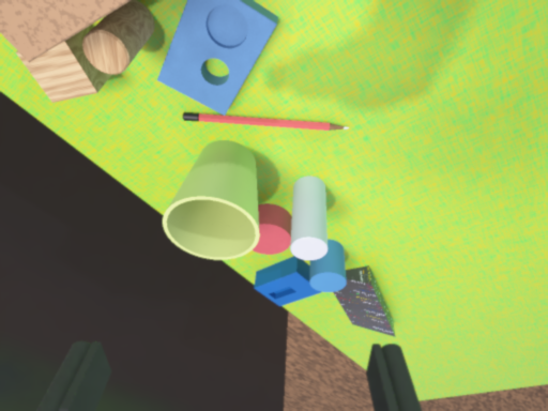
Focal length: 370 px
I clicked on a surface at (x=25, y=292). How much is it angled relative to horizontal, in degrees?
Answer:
90
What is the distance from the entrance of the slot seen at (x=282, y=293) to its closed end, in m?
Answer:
0.008
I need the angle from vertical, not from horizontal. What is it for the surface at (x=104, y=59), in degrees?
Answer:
90
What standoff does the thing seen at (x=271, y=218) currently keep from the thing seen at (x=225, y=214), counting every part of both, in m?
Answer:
0.030
